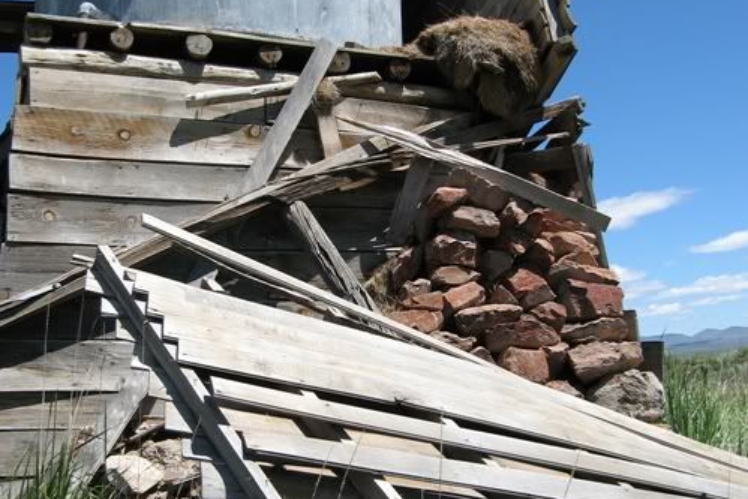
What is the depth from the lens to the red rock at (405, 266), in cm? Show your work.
Opposite edges: (420, 248), (391, 290)
Actual size across the line of sight ≈ 33.8 cm
Size in the image = √((420 - 391)² + (290 - 248)²) = 51 px
Focal length ≈ 1030 px
Distance = focal length × actual size / size in the image = 1030 × 33.8 / 51 = 682.6 cm
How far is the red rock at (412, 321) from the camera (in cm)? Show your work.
Opposite edges: (388, 315), (443, 320)
Actual size across the line of sight ≈ 35.0 cm
Size in the image = √((443 - 388)² + (320 - 315)²) = 55 px
Distance = focal length × actual size / size in the image = 1030 × 35.0 / 55 = 655.5 cm
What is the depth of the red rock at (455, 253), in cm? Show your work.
Opposite edges: (425, 251), (478, 251)
Actual size across the line of sight ≈ 34.0 cm
Size in the image = 478 - 425 = 53 px
Distance = focal length × actual size / size in the image = 1030 × 34.0 / 53 = 660.8 cm
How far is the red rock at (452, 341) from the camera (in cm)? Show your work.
Opposite edges: (430, 334), (474, 347)
Actual size across the line of sight ≈ 28.7 cm
Size in the image = √((474 - 430)² + (347 - 334)²) = 46 px
Distance = focal length × actual size / size in the image = 1030 × 28.7 / 46 = 642.6 cm
